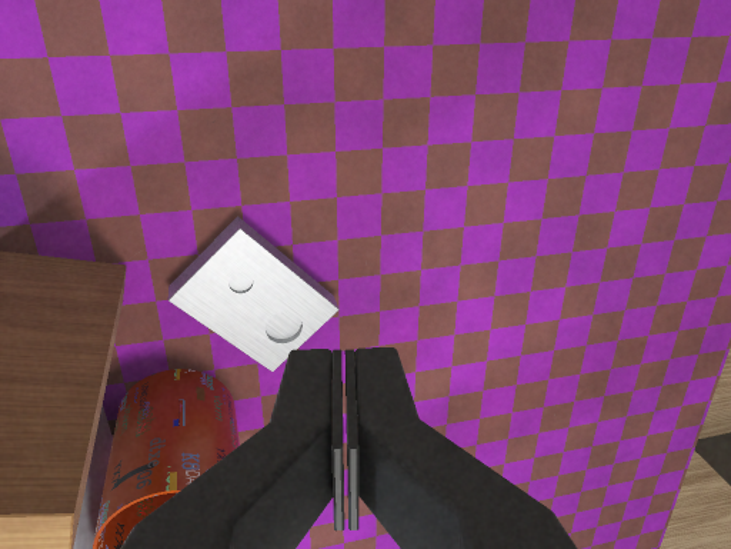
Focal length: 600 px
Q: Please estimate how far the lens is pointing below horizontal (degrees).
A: ~59°
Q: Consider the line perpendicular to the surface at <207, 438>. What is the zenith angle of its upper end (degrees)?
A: ~89°
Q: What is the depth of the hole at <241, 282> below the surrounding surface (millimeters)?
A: ~4 millimetres
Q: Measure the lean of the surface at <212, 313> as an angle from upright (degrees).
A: ~90°
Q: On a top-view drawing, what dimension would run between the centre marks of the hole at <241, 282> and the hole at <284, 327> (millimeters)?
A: ~52 millimetres
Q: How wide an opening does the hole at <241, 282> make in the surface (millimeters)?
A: ~18 millimetres
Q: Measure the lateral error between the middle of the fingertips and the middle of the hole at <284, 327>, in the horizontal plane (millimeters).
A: ~168 millimetres
